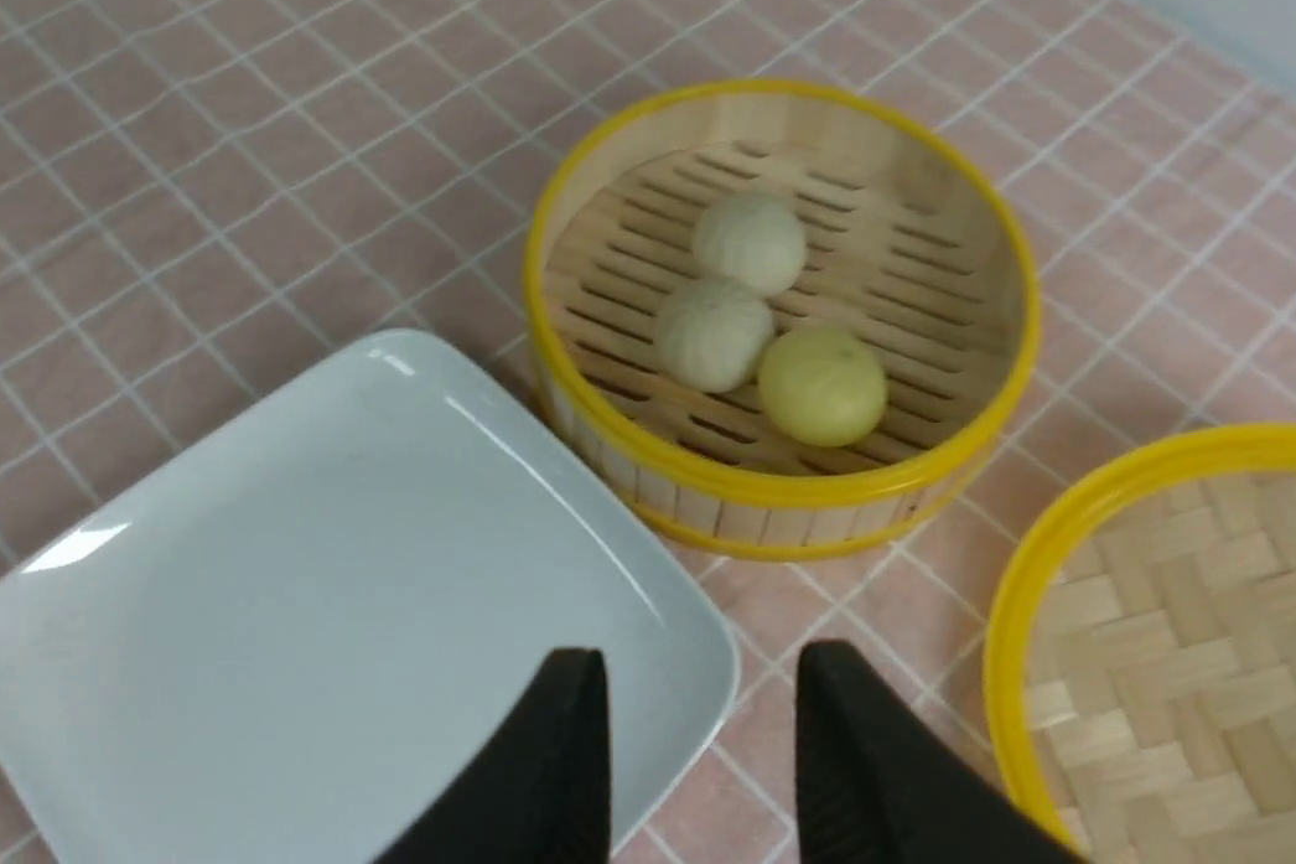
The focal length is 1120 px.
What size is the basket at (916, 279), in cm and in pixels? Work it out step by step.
Real size ~ 21.8 cm
Edges: (528, 320), (1037, 320)
Size in the image = 1037 - 528 = 509 px
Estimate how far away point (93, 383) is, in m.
0.53
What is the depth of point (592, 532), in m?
0.48
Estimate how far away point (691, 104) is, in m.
0.55
